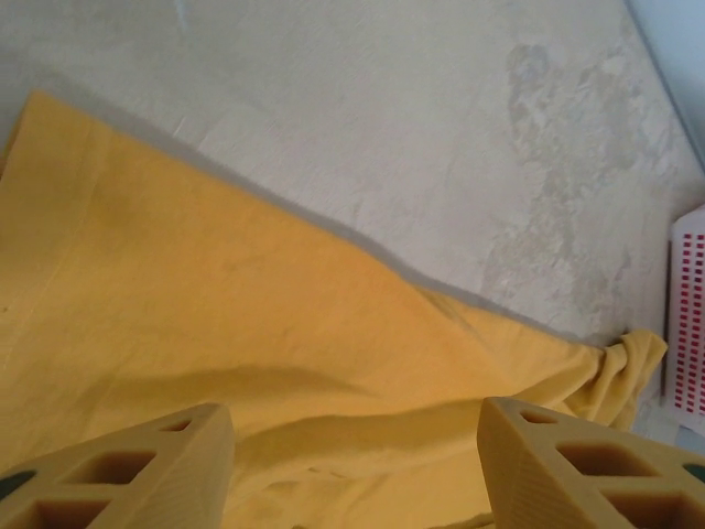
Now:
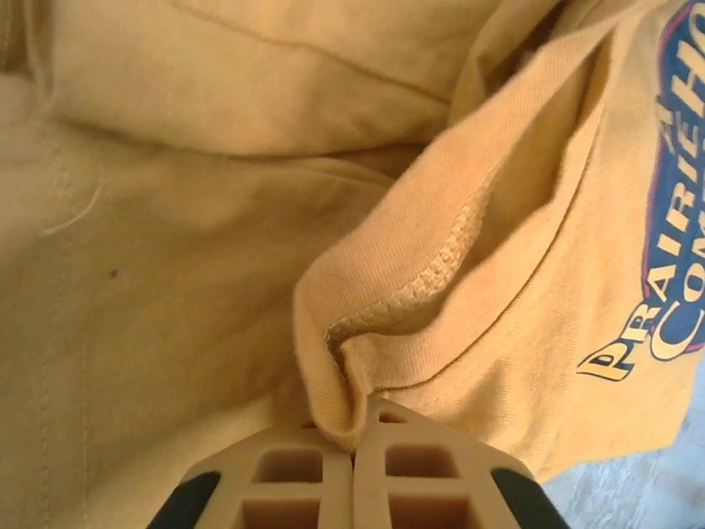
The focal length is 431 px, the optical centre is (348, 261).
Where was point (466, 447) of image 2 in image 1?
on the gripper
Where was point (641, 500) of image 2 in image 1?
out of view
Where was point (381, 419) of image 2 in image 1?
on the gripper
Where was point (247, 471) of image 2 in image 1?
on the gripper
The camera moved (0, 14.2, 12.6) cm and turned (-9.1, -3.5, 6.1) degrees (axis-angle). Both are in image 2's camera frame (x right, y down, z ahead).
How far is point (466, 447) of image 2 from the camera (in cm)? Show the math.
Match in image 1: it moves with the camera, so can't triangulate
Depth: about 6.9 cm
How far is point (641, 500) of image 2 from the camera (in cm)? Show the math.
Match in image 1: out of view, so can't triangulate
Depth: about 31.4 cm
